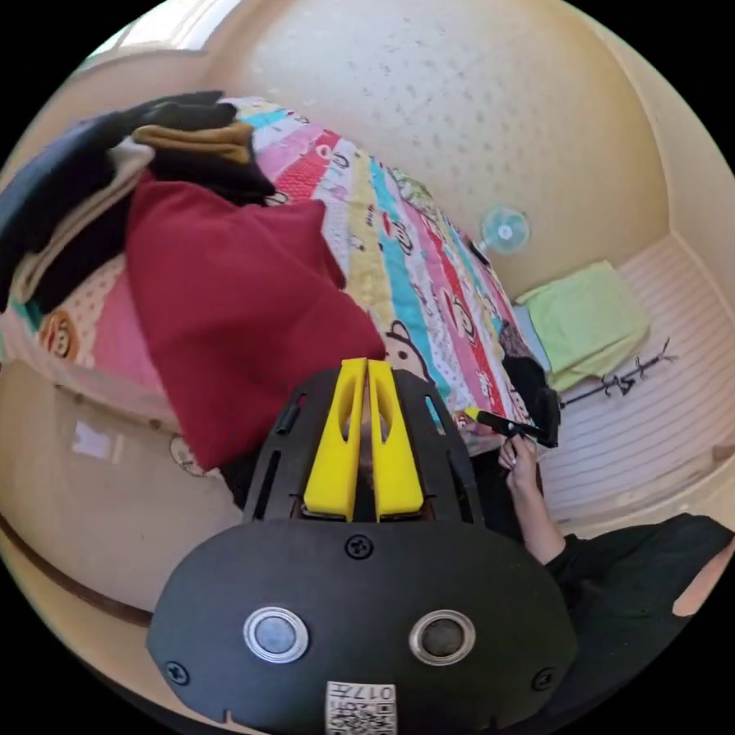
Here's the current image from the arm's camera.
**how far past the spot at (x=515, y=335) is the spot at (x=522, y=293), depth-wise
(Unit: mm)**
1256 millimeters.

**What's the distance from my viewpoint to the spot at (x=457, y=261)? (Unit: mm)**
1177 millimeters.

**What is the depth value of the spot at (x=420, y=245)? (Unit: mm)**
916 millimeters.

